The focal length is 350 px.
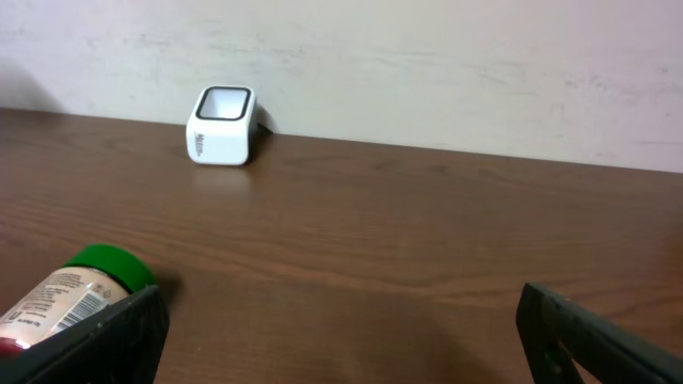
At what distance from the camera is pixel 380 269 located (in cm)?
34.0

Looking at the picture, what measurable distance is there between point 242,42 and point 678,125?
26.84 inches

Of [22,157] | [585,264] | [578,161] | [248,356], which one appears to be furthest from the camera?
[578,161]

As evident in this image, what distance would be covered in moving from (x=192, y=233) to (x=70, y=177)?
0.23 m

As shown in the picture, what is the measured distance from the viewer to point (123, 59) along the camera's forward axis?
1.940 feet

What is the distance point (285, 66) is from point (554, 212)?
17.47 inches

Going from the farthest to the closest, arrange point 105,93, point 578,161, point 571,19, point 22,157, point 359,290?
1. point 105,93
2. point 578,161
3. point 22,157
4. point 571,19
5. point 359,290

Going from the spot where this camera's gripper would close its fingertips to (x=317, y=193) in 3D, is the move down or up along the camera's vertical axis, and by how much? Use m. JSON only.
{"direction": "up", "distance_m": 0.031}

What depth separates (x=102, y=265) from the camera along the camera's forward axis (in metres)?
0.24

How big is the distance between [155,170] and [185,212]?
0.13 meters

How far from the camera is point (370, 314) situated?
29.4 centimetres

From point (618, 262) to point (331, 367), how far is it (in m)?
0.32

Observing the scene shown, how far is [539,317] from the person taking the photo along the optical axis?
86 mm

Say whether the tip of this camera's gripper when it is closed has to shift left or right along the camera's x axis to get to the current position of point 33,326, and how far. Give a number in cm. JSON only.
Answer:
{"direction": "left", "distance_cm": 17.3}

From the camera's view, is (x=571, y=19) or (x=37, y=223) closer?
(x=37, y=223)

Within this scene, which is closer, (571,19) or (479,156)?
(571,19)

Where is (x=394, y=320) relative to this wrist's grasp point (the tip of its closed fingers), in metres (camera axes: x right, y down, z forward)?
(0.047, 0.074, 0.194)

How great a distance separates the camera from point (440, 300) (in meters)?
0.31

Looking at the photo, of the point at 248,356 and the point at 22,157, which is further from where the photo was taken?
the point at 22,157

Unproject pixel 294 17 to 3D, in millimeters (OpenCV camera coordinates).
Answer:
(-67, -261, 520)

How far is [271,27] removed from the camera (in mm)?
532

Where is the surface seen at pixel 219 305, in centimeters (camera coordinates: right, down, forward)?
(-10.1, 9.8, 29.4)

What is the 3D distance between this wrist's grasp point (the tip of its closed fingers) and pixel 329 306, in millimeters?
215

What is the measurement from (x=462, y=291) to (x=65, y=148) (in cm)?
60.4

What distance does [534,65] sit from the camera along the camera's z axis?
0.51m

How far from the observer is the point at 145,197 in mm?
429

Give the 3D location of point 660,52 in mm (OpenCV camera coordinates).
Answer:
(446, -191, 476)
